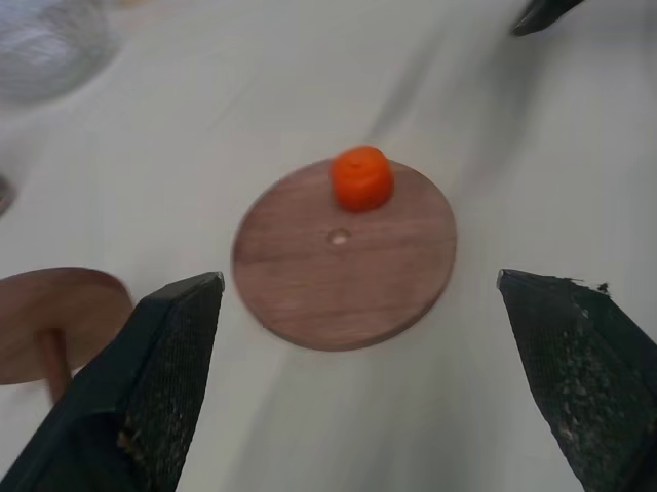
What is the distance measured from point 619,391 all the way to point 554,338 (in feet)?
0.06

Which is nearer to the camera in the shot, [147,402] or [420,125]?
[147,402]

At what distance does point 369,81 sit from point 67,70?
40.9cm

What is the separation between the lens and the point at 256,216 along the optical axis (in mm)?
278

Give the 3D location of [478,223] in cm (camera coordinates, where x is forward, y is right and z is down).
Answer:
(24.4, 9.0, -1.5)

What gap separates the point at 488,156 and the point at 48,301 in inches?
10.78

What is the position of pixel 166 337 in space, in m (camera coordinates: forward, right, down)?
(0.069, -0.028, 0.015)

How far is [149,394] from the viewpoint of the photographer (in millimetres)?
63

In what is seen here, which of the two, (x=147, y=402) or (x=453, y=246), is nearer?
(x=147, y=402)

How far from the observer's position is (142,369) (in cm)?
6.1

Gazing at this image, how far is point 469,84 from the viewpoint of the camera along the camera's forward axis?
321mm

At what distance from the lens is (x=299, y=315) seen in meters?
0.23

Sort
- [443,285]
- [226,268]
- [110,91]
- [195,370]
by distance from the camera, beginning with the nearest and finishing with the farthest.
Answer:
[195,370] < [443,285] < [226,268] < [110,91]

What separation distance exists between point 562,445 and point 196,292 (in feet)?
0.26

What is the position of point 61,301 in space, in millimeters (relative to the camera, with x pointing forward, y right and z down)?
(207, -139, 27)

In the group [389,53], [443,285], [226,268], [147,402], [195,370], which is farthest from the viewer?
[389,53]

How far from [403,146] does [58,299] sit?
238 mm

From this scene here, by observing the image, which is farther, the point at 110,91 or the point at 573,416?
the point at 110,91

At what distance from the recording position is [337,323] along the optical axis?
0.22m

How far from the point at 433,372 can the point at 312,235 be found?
11.0 cm

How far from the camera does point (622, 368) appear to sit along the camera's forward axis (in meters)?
0.06

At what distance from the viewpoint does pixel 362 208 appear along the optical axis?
0.26m

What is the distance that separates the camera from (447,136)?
29.2 centimetres
